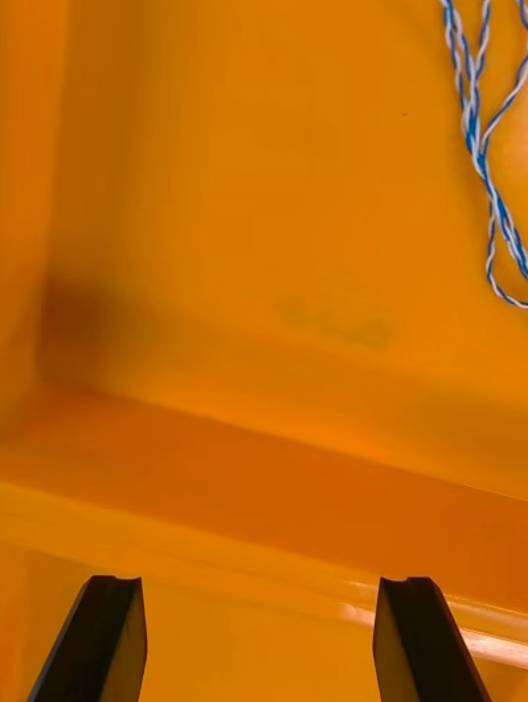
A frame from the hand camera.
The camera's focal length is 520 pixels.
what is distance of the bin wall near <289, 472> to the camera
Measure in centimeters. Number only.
23.7

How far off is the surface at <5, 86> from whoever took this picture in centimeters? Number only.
16.0

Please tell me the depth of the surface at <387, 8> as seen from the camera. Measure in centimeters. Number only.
17.3

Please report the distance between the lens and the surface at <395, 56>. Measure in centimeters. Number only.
17.9

